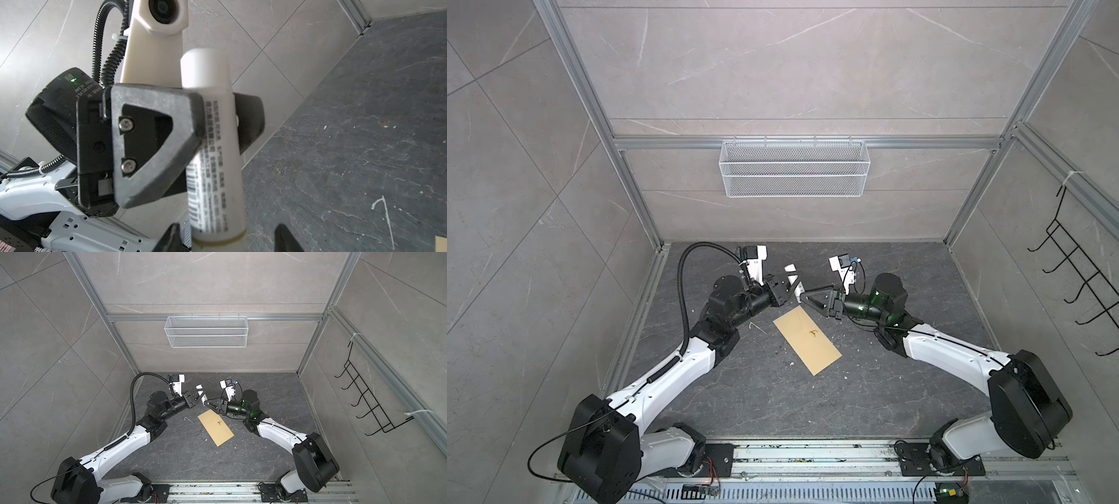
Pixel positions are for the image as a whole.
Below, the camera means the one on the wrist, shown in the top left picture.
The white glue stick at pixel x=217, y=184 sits 1.0 inches from the gripper's fingertips.
